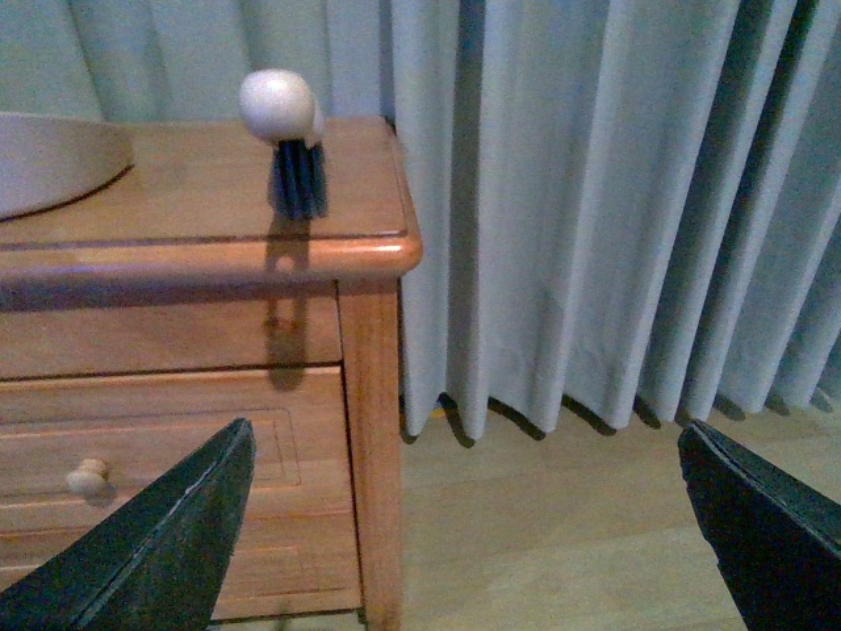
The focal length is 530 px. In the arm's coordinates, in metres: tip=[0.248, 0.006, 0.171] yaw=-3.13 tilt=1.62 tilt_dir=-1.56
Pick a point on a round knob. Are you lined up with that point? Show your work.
Round knob: at (88, 476)
Where the gripper would land, going straight down: below the image
Offset right in the image ≈ -0.264 m
Offset up in the image ≈ 0.215 m
Image right, in the arm's axes = (cos(yaw), sin(yaw)) = (cos(-3.13), sin(-3.13)) = (-1.000, -0.012)
Image up, in the arm's axes = (-sin(yaw), cos(yaw)) = (0.012, -1.000)
Move = offset right × image right + offset up × image up = -0.264 × (-1.000, -0.012) + 0.215 × (0.012, -1.000) = (0.267, -0.212) m
New position = tip + move = (0.248, 0.006) + (0.267, -0.212) = (0.515, -0.206) m
Distance to move = √(0.267² + (-0.212)²) = 0.341 m
Lined up (within 0.02 m)? 0.341 ≥ 0.02, so no
